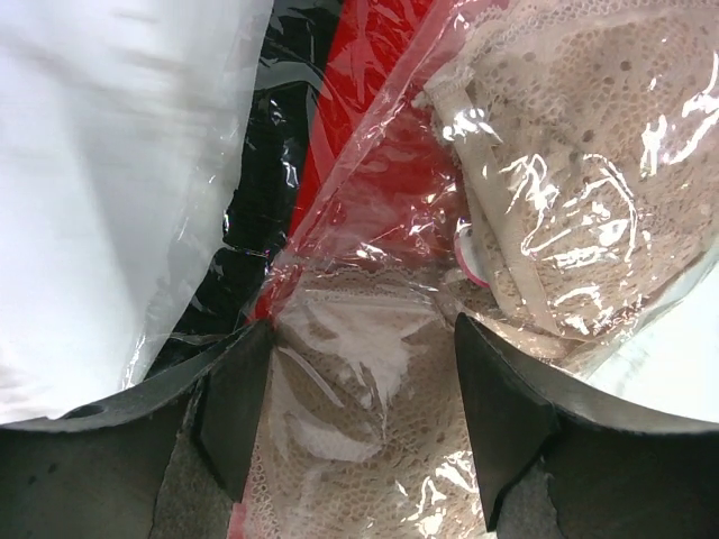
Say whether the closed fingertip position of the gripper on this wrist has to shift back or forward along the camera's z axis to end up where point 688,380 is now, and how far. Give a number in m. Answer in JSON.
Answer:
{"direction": "forward", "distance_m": 0.110}

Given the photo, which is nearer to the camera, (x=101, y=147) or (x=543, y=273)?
(x=101, y=147)

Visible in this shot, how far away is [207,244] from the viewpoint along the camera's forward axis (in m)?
0.141

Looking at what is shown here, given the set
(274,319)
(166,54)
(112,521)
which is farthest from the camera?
(274,319)

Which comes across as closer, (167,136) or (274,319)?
(167,136)

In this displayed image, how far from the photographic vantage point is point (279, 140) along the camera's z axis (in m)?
0.134

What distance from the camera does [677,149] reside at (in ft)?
0.479

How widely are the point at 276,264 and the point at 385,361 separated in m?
0.048

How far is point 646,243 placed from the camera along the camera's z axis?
15.6 centimetres

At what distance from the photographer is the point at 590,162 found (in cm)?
14.0

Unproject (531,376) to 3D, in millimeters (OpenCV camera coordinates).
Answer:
(35, 22, 92)

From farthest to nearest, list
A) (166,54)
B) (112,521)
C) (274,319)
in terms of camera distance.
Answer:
(274,319), (166,54), (112,521)

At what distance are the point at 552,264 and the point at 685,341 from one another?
15.9cm

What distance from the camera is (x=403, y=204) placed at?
0.143m

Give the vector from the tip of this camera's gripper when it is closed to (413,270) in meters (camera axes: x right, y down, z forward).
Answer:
(0.018, -0.019, 0.001)

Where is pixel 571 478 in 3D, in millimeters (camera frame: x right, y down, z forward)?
(31, 32, 66)

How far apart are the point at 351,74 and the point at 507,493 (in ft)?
0.385

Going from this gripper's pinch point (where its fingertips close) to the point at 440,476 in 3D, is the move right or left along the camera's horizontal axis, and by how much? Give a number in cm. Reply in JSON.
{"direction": "right", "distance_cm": 2.8}

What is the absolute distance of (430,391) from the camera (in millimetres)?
148

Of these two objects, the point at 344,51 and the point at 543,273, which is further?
the point at 543,273

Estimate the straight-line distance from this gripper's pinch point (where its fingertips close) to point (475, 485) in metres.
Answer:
0.071

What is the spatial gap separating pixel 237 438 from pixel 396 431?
56 mm

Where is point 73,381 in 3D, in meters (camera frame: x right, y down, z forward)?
(-0.095, 0.036, 0.141)

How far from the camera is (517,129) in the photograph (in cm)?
13.6

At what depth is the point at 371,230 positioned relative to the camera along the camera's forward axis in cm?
14.4

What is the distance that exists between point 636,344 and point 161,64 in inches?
9.73

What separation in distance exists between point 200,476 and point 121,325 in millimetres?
74
